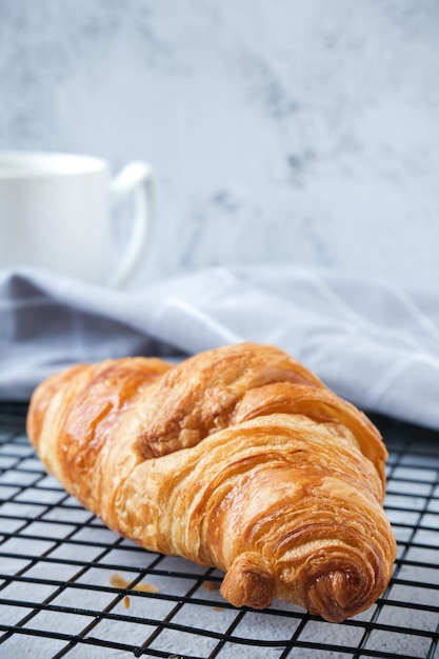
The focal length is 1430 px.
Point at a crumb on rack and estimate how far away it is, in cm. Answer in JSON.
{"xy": [126, 583], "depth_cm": 47.4}
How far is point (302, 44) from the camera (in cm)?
86.9
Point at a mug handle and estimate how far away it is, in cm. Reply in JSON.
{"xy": [141, 214], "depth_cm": 83.0}
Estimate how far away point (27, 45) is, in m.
0.957
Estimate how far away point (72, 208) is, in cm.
73.1
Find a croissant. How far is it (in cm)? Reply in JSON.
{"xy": [226, 470], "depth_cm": 44.5}
